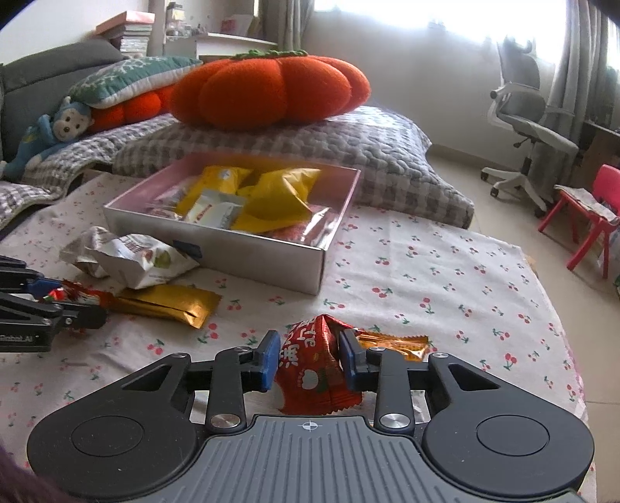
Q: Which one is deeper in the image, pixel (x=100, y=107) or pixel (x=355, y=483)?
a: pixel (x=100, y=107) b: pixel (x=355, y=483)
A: a
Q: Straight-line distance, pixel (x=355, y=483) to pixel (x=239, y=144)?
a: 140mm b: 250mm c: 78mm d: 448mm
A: d
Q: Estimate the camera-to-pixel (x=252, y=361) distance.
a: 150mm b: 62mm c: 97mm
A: c
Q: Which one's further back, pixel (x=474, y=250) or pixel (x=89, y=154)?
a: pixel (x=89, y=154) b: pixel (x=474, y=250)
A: a
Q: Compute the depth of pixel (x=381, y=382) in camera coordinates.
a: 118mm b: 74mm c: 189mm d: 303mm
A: b
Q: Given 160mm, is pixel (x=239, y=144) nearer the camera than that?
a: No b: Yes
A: a
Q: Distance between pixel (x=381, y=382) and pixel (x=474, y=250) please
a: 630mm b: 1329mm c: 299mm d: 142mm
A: c
